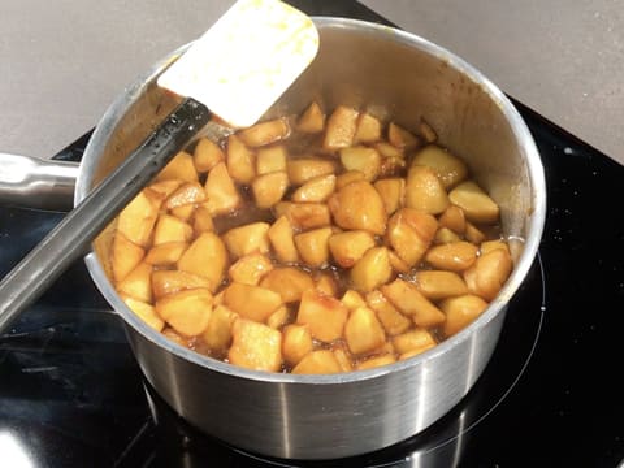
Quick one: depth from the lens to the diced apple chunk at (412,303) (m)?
Roughly 0.536 m.

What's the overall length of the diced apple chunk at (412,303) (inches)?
1.2 in end to end.

